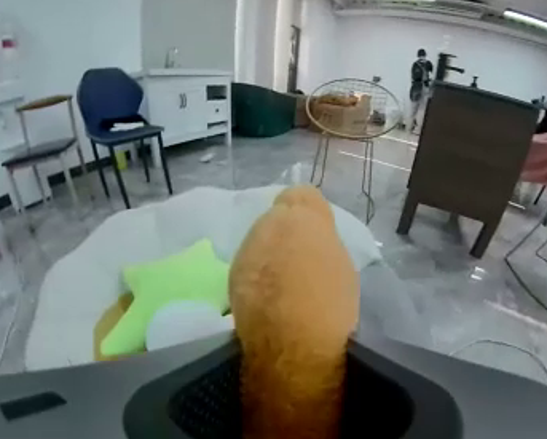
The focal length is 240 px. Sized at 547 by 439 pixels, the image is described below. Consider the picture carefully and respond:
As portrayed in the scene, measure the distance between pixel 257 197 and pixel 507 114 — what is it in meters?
1.030

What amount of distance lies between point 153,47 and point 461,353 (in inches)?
123.86

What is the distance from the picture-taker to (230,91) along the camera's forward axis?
2.602 metres

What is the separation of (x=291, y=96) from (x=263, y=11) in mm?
1531

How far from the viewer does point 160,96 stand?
69.84 inches

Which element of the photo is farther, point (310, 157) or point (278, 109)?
point (278, 109)

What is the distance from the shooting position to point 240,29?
9.314 ft

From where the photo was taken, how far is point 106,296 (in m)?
0.527

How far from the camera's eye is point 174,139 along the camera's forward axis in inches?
80.76

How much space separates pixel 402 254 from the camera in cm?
101.0

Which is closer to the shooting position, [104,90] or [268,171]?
[104,90]

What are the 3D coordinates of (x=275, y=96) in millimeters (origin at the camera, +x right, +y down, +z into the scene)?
(0, -1494, 2749)

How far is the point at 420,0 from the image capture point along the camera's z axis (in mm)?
2883

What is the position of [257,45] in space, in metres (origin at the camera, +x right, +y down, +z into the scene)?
(-0.292, -2.635, 3.202)

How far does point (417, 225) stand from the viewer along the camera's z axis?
122.7 centimetres

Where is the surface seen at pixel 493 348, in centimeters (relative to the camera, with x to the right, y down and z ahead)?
(70.9, 43.8, 55.3)

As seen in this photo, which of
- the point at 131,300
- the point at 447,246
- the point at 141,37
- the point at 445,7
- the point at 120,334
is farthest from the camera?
the point at 445,7

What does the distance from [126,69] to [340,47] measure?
403.6cm

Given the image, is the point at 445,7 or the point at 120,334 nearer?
the point at 120,334

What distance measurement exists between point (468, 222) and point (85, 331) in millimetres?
1838

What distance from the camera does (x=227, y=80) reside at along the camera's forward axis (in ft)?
7.557

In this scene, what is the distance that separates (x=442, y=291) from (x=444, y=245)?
371mm

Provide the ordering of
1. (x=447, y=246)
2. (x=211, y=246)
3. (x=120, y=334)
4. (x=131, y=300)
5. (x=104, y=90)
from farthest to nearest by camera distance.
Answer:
(x=104, y=90), (x=447, y=246), (x=211, y=246), (x=131, y=300), (x=120, y=334)
